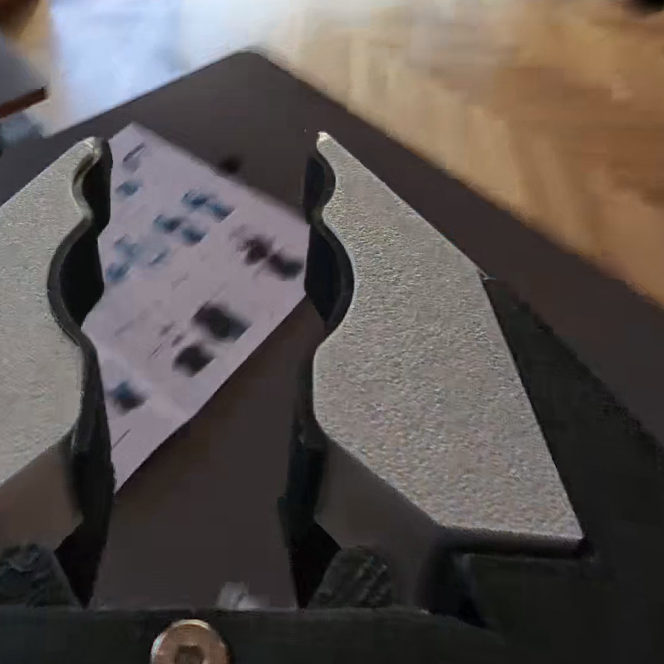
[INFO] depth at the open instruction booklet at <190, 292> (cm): 56
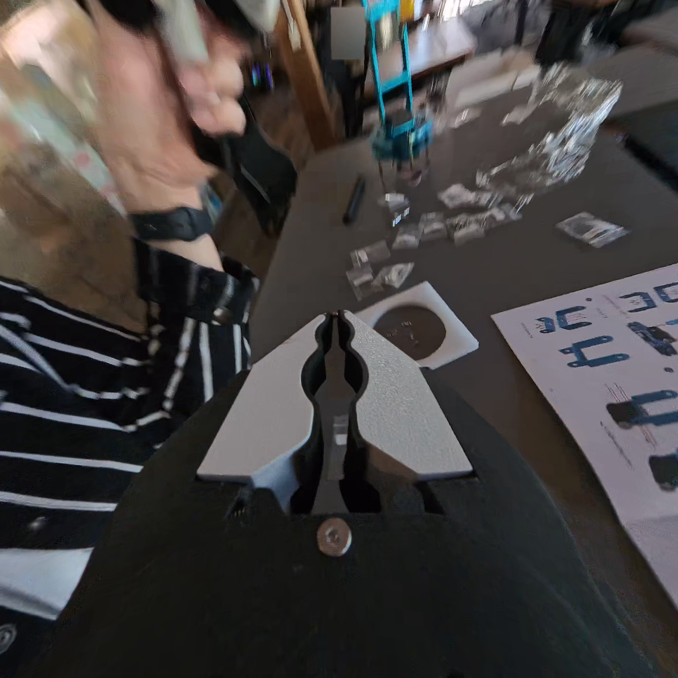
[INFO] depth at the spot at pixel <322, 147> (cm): 352
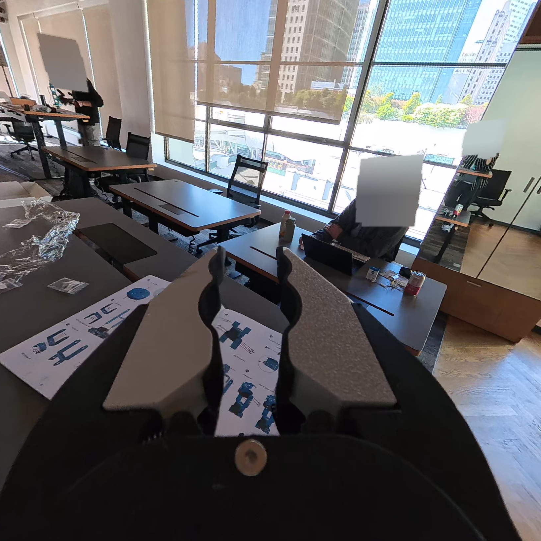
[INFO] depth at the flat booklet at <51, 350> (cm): 38
